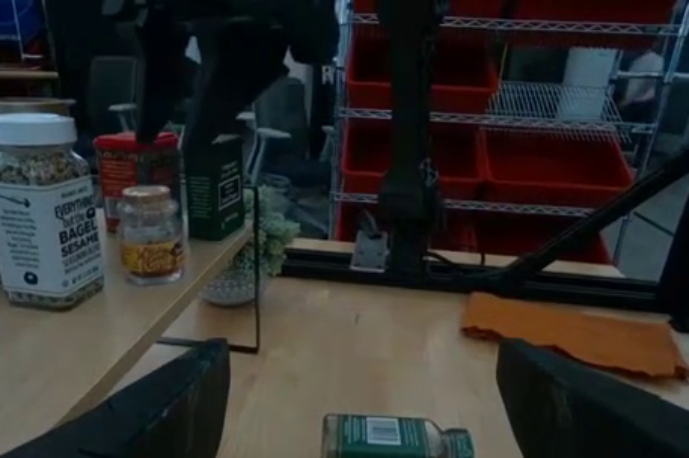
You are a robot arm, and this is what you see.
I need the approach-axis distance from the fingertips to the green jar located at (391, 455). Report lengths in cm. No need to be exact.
18cm.
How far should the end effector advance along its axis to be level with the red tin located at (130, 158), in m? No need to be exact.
0.29m.
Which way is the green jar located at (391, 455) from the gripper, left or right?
Right.
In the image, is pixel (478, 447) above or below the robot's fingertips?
Below.
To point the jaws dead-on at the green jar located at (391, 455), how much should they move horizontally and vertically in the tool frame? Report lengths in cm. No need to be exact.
Right: 4cm and down: 17cm.
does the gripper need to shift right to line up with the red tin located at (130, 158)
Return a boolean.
False
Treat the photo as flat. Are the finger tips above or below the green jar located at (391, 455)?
Above.
